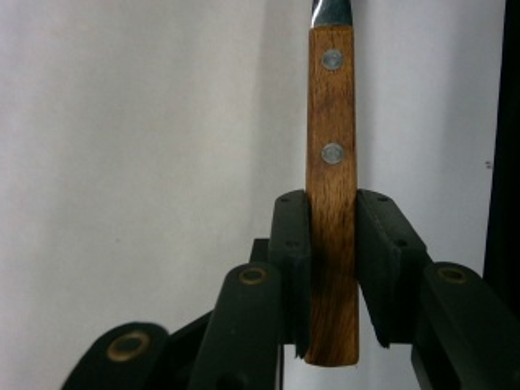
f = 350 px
Q1. Let's figure out how wide the riveted wooden handle is. Use cm. Answer in a sentence.
A1. I'd put it at 1.2 centimetres.

